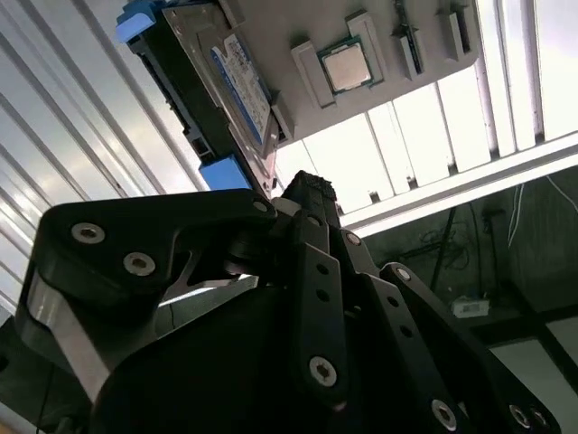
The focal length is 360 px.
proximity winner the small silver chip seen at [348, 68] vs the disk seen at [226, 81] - The disk
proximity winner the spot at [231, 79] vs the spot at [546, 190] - The spot at [231, 79]
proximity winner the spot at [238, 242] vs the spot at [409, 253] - The spot at [238, 242]
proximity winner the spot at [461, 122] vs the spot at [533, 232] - The spot at [461, 122]
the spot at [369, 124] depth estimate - 331 millimetres
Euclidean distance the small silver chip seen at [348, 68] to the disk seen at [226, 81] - 133 millimetres
